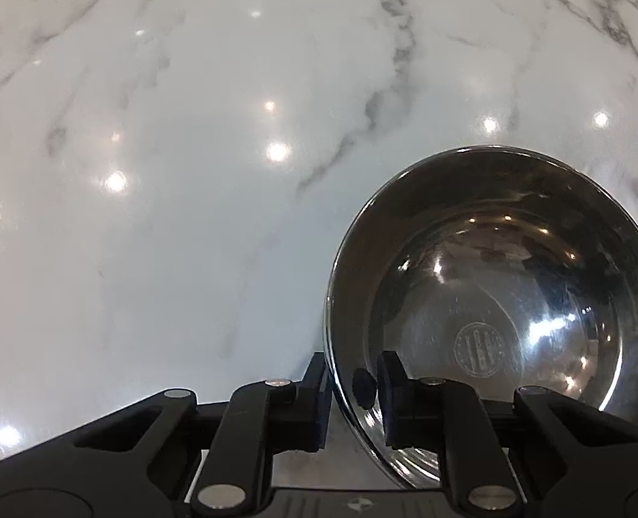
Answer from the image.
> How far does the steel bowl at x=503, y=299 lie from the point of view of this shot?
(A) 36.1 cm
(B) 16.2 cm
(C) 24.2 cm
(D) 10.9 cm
(B) 16.2 cm
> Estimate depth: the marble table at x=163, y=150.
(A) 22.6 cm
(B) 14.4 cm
(A) 22.6 cm
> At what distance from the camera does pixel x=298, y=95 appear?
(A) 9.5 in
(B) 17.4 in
(A) 9.5 in
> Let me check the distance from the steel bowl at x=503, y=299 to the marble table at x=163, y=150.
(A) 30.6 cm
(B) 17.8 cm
(B) 17.8 cm
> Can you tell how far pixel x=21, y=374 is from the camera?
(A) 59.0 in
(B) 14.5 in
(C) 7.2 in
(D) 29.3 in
(C) 7.2 in
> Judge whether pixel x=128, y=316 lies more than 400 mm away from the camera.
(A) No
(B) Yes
(A) No
